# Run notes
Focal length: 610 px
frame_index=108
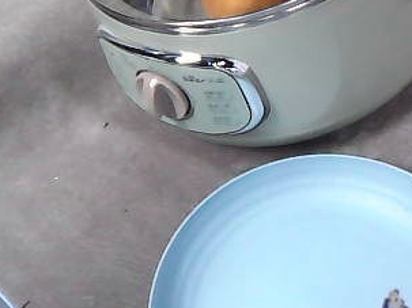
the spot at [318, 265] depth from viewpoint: 38.2 cm
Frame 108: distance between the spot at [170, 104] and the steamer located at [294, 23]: 9.6 cm
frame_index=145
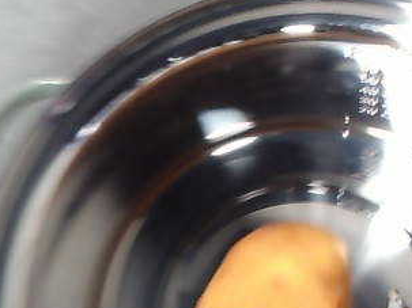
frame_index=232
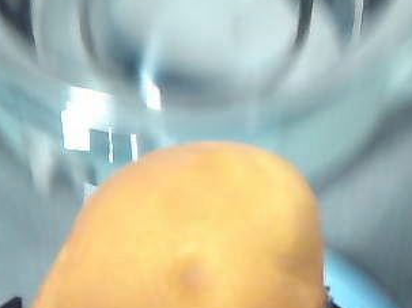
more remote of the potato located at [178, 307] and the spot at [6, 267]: The spot at [6, 267]
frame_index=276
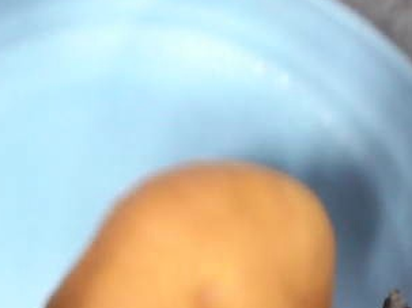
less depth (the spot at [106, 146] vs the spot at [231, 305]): The spot at [231, 305]
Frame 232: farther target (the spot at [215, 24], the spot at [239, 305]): The spot at [215, 24]
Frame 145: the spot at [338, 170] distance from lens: 30.5 cm
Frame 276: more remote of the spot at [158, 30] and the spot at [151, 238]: The spot at [158, 30]
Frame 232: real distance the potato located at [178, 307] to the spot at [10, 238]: 27.6 cm
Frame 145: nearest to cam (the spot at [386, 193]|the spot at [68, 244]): The spot at [68, 244]
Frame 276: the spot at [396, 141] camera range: 16.4 cm
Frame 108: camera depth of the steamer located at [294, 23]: 33.1 cm
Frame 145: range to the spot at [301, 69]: 26.2 cm
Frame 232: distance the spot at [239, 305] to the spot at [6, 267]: 27.5 cm
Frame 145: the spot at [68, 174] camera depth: 25.3 cm
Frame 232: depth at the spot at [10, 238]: 35.0 cm
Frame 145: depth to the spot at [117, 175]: 27.0 cm
